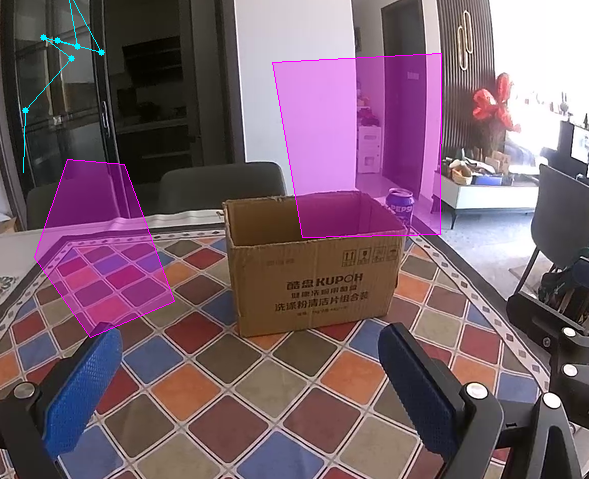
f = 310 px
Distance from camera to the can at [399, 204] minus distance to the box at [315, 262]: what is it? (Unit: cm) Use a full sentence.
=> Relative to the box at [315, 262], the can at [399, 204] is further back by 24.7 centimeters.
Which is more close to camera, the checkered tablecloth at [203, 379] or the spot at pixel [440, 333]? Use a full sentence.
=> The nearer to the camera, of the checkered tablecloth at [203, 379] and the spot at pixel [440, 333], is the checkered tablecloth at [203, 379].
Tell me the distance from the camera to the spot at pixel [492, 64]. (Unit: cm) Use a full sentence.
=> As far as I can tell, the spot at pixel [492, 64] is 212.4 centimeters from the camera.
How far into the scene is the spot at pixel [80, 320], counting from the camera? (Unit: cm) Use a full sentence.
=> In this image, the depth of the spot at pixel [80, 320] is roughly 42.3 centimeters.
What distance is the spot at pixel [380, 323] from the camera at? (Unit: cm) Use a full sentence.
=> In this image, the depth of the spot at pixel [380, 323] is roughly 44.9 centimeters.
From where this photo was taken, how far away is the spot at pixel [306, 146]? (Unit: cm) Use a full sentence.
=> The distance between the lens and the spot at pixel [306, 146] is 157.2 centimeters.
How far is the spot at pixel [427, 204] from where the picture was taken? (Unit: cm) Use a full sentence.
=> The distance from the camera to the spot at pixel [427, 204] is 282.1 centimeters.
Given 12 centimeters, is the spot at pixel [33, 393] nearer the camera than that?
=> Yes
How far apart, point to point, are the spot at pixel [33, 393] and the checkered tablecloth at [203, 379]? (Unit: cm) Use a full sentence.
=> The actual distance between the spot at pixel [33, 393] and the checkered tablecloth at [203, 379] is close to 32.9 centimeters.
